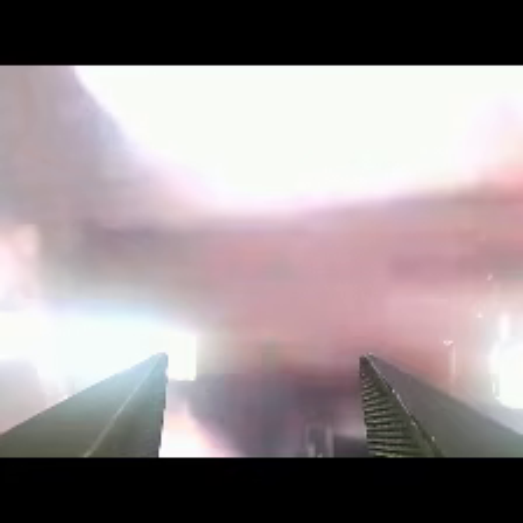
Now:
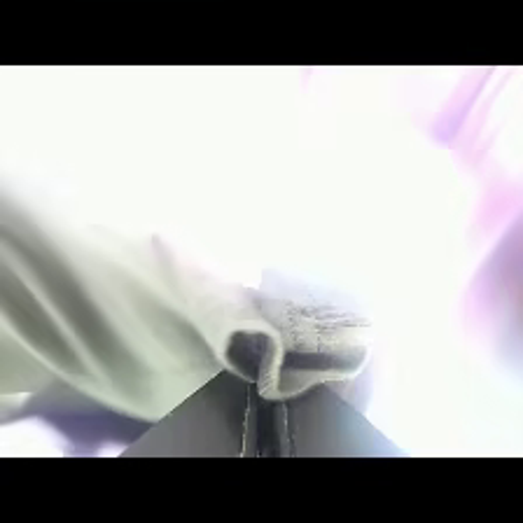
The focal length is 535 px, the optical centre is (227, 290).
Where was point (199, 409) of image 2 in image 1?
on the gripper
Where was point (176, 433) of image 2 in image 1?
on the gripper
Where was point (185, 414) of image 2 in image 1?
on the gripper
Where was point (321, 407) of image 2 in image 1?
on the gripper
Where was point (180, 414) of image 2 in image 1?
on the gripper
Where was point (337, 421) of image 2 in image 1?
on the gripper
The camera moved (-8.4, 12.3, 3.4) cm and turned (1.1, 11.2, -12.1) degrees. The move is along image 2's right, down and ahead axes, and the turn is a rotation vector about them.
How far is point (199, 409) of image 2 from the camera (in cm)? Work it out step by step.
Match in image 1: it moves with the camera, so can't triangulate
Depth by eye ≈ 11.9 cm
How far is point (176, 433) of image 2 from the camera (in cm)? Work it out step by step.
Match in image 1: it moves with the camera, so can't triangulate
Depth by eye ≈ 10.7 cm
